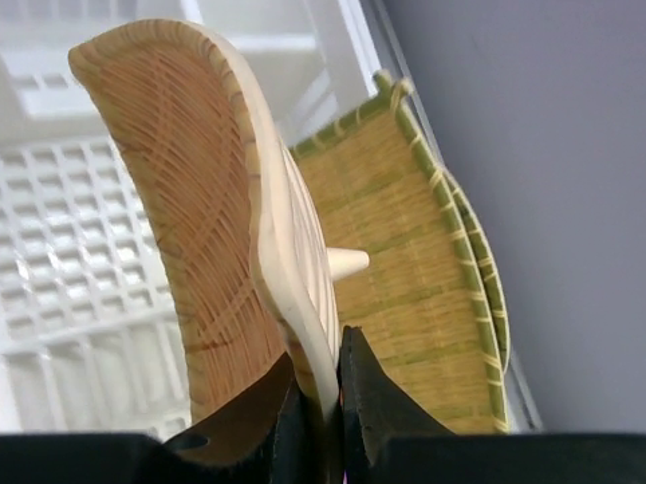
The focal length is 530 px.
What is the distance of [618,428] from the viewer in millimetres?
477

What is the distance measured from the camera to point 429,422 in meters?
0.082

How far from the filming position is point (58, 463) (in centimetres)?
3.4

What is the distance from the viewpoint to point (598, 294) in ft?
1.532

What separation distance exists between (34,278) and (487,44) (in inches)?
17.48

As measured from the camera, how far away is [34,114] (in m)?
0.377

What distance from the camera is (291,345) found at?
103mm

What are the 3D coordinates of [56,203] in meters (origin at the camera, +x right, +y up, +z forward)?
(-0.192, 0.028, 0.394)

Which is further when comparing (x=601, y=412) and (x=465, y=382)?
(x=601, y=412)

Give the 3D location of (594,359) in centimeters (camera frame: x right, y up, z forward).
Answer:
(25.9, -11.2, 48.5)

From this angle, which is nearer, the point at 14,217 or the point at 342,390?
the point at 342,390

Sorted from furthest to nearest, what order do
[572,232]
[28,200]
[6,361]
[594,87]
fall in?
[572,232], [594,87], [28,200], [6,361]

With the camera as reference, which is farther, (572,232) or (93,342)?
(572,232)

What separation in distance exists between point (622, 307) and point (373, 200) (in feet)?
0.937

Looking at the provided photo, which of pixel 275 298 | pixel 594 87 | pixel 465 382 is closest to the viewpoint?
pixel 275 298

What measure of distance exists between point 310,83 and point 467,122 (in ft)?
0.676

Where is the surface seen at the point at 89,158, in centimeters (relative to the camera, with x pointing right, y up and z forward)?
(-17.6, 6.2, 41.1)

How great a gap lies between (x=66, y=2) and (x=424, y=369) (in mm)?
357

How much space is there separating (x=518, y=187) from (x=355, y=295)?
0.276 meters

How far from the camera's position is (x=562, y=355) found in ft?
1.693

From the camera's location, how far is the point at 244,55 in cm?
38.5

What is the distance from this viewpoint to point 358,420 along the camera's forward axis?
82mm

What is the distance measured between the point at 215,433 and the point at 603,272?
0.465m
